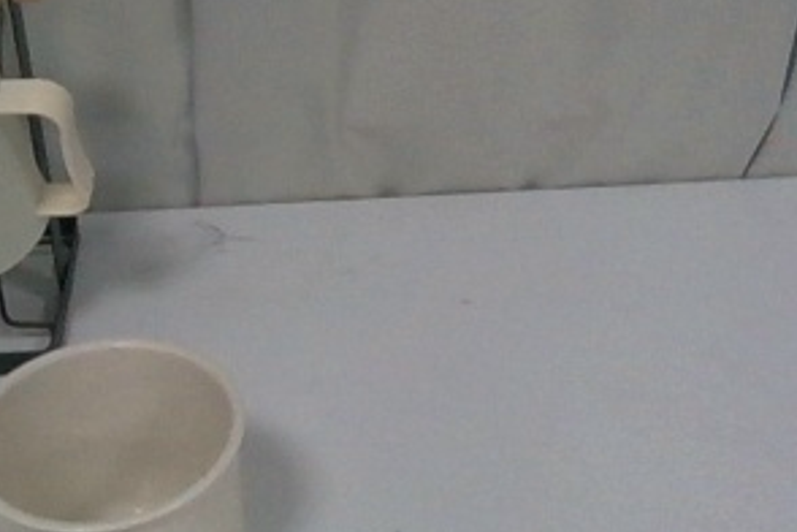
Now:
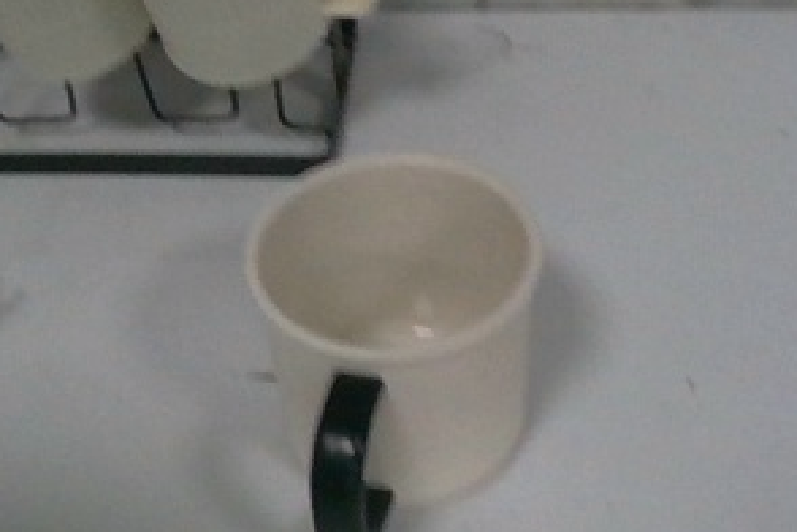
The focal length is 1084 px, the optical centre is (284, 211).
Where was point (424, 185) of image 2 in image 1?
[136, 367]
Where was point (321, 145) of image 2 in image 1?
[44, 340]
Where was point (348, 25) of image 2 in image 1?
[68, 225]
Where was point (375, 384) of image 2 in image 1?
out of view
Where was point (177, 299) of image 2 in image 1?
out of view
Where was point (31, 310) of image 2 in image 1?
out of view
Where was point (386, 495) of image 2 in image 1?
out of view
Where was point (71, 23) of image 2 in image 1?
out of view
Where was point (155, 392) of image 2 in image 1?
out of view
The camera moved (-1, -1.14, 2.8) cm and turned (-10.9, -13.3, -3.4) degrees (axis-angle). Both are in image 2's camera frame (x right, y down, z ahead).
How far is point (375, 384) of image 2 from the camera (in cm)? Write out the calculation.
Same point in image 1: out of view, so can't triangulate
Depth ~ 31.8 cm
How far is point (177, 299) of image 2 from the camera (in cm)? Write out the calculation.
Same point in image 1: out of view, so can't triangulate
Depth ~ 45.9 cm
